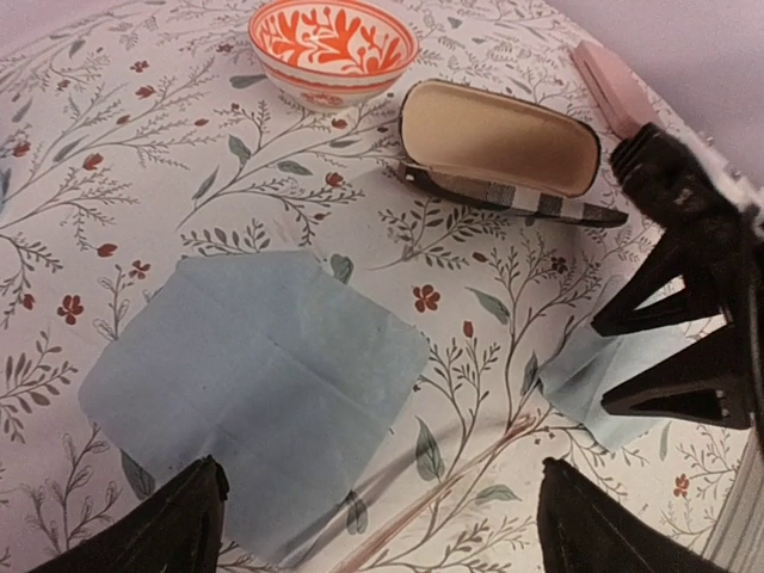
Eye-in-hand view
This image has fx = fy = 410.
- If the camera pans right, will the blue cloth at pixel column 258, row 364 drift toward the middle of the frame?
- No.
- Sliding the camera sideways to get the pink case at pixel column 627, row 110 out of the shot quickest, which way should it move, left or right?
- Left.
